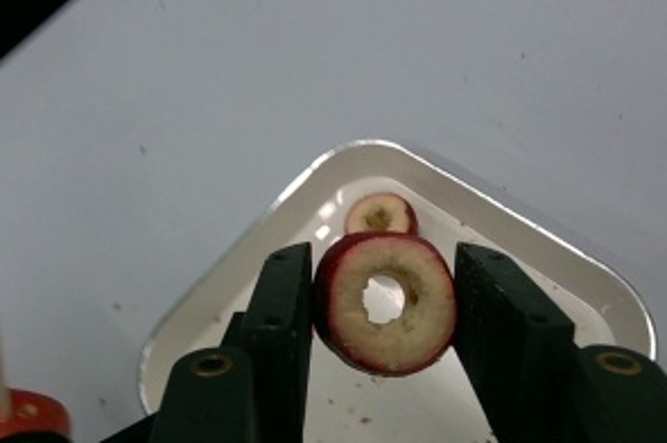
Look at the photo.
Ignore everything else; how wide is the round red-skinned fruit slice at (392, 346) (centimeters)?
2.3 centimetres.
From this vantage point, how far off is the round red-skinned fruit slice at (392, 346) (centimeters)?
7.9 centimetres.
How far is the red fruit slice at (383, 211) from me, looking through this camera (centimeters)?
19.6 centimetres.
